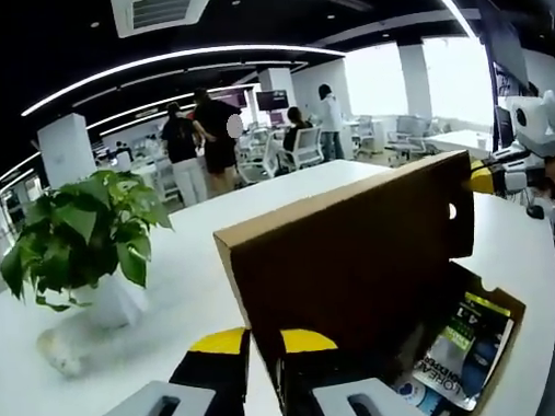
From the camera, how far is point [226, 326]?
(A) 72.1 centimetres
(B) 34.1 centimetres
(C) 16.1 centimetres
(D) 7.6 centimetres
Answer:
B
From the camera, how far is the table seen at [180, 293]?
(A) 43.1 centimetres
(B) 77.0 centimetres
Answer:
A
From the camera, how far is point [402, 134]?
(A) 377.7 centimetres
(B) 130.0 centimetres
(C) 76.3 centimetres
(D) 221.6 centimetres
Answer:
A
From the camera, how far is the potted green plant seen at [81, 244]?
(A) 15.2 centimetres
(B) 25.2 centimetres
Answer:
B
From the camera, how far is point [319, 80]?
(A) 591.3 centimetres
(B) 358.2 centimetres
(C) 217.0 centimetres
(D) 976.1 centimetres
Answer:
A
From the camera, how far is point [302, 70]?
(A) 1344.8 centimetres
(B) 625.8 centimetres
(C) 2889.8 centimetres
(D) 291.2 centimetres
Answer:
B
